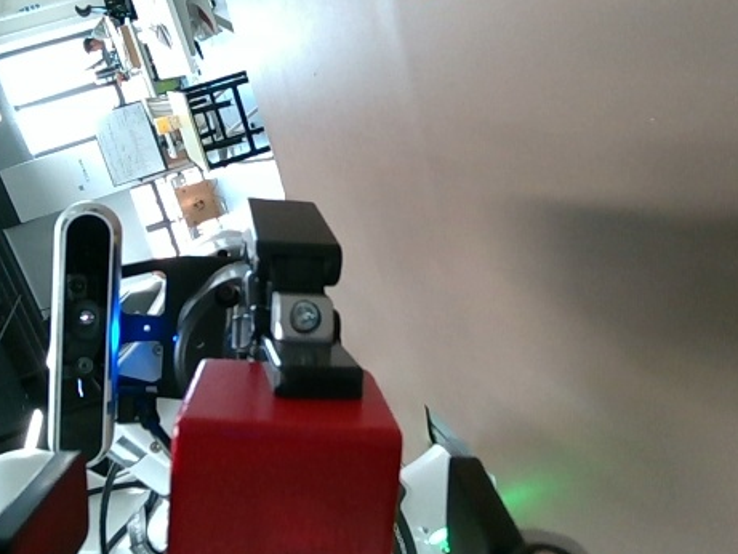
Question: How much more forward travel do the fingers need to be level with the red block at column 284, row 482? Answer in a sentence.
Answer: Moving straight along its axis, the tool tip reaches the level of the red block at column 284, row 482 after 0.6 centimeters.

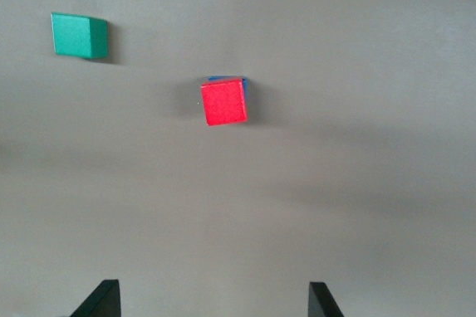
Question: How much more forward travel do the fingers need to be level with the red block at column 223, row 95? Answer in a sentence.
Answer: Moving straight along its axis, the tool tip reaches the level of the red block at column 223, row 95 after 23.7 centimeters.

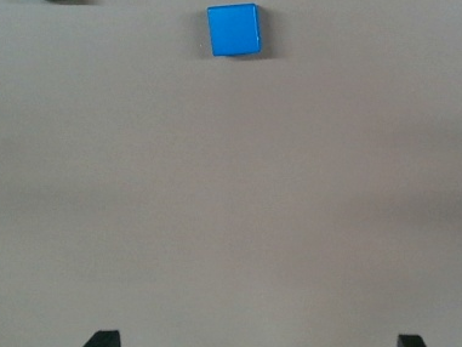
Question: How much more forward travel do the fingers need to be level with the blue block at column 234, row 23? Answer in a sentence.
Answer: Moving straight along its axis, the tool tip reaches the level of the blue block at column 234, row 23 after 34.0 centimeters.

